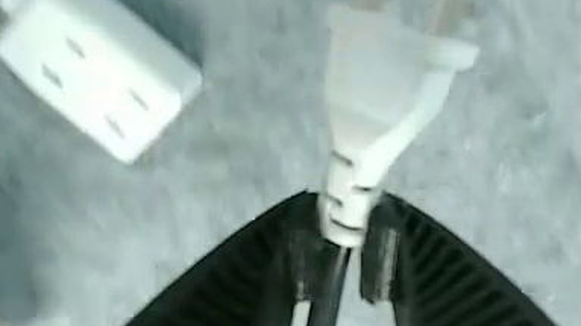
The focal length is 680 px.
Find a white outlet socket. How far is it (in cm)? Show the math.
Position in the image: (97, 61)
Edges: (47, 104), (125, 5)
Span in the image = sqrt((125 - 47)^2 + (104 - 5)^2) = 126 px
True span ≈ 3.8 cm
Distance = focal length * true span / span in the image = 680 * 3.8 / 126 = 20.5 cm
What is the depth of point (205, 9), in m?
0.20
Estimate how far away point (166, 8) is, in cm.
19.9
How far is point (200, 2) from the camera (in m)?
0.20
